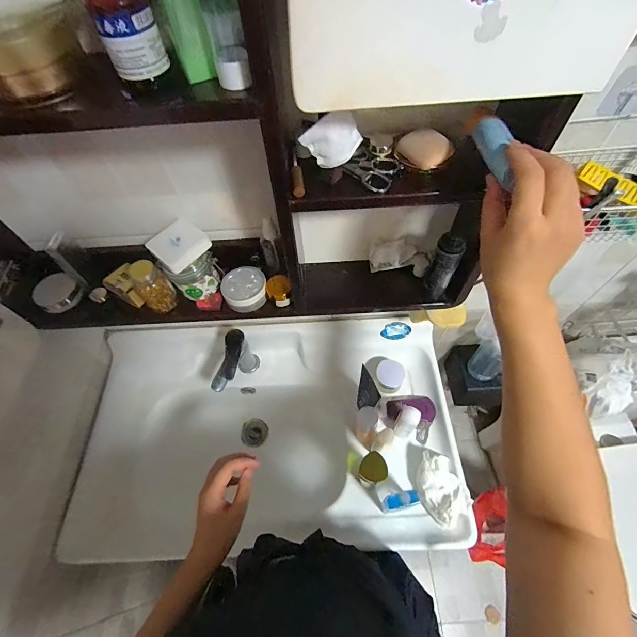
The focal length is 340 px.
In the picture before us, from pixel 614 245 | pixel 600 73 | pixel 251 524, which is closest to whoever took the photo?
pixel 600 73

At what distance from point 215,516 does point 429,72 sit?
54.2 centimetres

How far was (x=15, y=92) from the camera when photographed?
294 mm

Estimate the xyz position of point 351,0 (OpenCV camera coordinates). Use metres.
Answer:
(0.023, -0.223, 0.237)

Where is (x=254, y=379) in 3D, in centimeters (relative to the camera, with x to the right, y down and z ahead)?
(-16.6, 15.8, 87.3)

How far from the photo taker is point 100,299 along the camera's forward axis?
58.0cm

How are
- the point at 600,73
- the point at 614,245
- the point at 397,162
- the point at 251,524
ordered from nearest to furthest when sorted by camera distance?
the point at 600,73 < the point at 397,162 < the point at 614,245 < the point at 251,524

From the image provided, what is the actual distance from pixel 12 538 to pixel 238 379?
0.472m

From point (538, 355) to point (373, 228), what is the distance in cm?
34.3

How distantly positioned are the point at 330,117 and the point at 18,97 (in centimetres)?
27.7

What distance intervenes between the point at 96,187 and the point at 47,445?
0.469 m

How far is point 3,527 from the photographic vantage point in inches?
20.75

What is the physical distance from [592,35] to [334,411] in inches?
28.73

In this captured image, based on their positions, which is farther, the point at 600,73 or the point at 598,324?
the point at 598,324

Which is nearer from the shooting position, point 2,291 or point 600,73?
point 600,73

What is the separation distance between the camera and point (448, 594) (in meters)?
1.214

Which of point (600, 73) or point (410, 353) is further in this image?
point (410, 353)

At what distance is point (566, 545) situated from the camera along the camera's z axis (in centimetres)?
26.9

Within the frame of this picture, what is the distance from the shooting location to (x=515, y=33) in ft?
0.846

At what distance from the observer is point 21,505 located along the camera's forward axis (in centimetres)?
55.6

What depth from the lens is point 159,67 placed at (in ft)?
0.960

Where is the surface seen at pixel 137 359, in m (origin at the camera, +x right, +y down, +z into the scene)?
(-0.455, 0.102, 0.848)

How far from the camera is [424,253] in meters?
0.580
